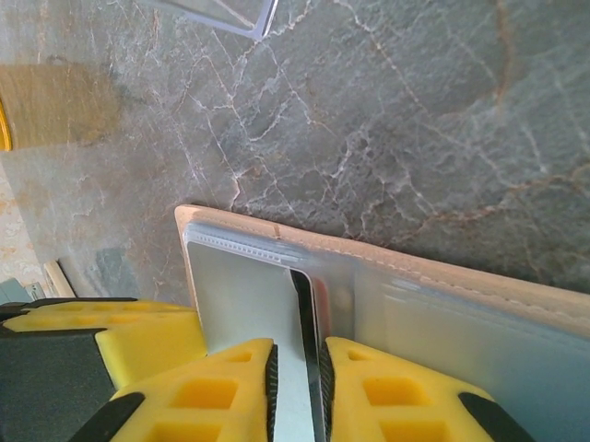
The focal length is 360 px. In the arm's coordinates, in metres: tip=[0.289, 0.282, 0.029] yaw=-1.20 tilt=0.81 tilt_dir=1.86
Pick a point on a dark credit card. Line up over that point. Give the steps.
Dark credit card: pixel (305, 304)
Going straight down, the gripper lands at: (312, 344)
Offset right in the picture ≈ -0.003 m
Offset up in the picture ≈ 0.011 m
Picture right, in the arm's axes = (cos(yaw), sin(yaw)) = (cos(-1.20), sin(-1.20)) = (0.362, -0.932)
Picture up, in the arm's axes = (-sin(yaw), cos(yaw)) = (0.932, 0.362)
Move = offset right × picture right + offset up × picture up = -0.003 × (0.362, -0.932) + 0.011 × (0.932, 0.362) = (0.009, 0.007) m
New position = tip + move = (0.289, 0.282) + (0.009, 0.007) = (0.298, 0.289) m
Distance to move = √(0.009² + 0.007²) = 0.011 m
Already lined up (within 0.02 m)? 0.011 < 0.02, so yes
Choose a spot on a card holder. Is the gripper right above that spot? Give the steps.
Card holder: pixel (415, 267)
Going straight down, the gripper lands at: (312, 344)
Offset right in the picture ≈ 0.023 m
Offset up in the picture ≈ 0.031 m
Picture right, in the arm's axes = (cos(yaw), sin(yaw)) = (cos(-1.20), sin(-1.20)) = (0.362, -0.932)
Picture up, in the arm's axes = (-sin(yaw), cos(yaw)) = (0.932, 0.362)
Move = offset right × picture right + offset up × picture up = 0.023 × (0.362, -0.932) + 0.031 × (0.932, 0.362) = (0.037, -0.010) m
New position = tip + move = (0.289, 0.282) + (0.037, -0.010) = (0.326, 0.272) m
Distance to move = √(0.037² + (-0.010)²) = 0.038 m
Lined up (within 0.02 m)? 0.038 ≥ 0.02, so no
